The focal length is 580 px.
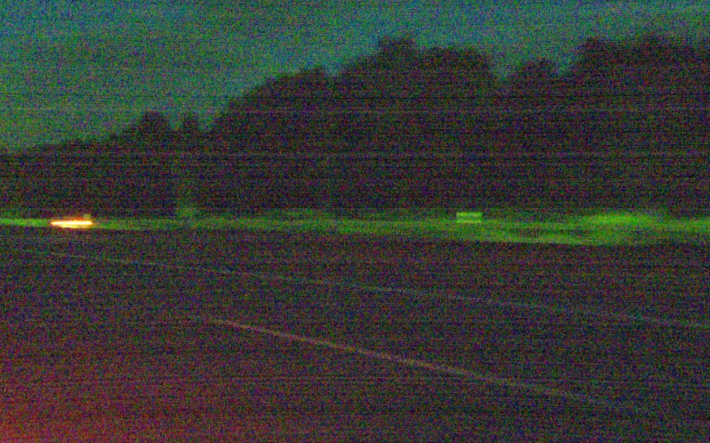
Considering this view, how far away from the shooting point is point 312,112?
7455cm

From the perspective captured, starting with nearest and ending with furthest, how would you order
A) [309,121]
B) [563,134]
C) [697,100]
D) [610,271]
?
1. [610,271]
2. [697,100]
3. [563,134]
4. [309,121]

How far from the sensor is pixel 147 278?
41.8 feet

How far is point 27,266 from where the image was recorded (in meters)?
16.5

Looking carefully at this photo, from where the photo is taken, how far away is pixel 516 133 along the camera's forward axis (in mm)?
61191

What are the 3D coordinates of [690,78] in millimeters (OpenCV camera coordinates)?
(26025, -10826, 44021)

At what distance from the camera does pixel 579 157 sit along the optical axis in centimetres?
5477

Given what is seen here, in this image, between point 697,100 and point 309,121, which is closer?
point 697,100

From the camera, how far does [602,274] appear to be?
9.18m

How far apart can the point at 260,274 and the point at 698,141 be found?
36808 mm

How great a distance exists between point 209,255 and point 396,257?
6.75 meters

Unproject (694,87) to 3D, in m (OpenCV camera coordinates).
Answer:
(25.55, -9.79, 42.77)

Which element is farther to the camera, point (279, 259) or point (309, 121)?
point (309, 121)

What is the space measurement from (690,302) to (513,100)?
57397mm

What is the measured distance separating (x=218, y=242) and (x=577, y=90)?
50.8m

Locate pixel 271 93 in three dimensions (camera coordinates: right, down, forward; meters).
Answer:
(-11.38, -17.03, 78.24)

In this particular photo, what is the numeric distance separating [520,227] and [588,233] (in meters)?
3.36

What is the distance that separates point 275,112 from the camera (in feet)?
260

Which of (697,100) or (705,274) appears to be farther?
(697,100)

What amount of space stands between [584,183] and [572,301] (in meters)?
38.9

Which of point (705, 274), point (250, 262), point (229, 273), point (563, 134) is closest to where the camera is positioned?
point (705, 274)

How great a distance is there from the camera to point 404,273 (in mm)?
11709

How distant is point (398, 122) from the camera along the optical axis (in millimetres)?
62397
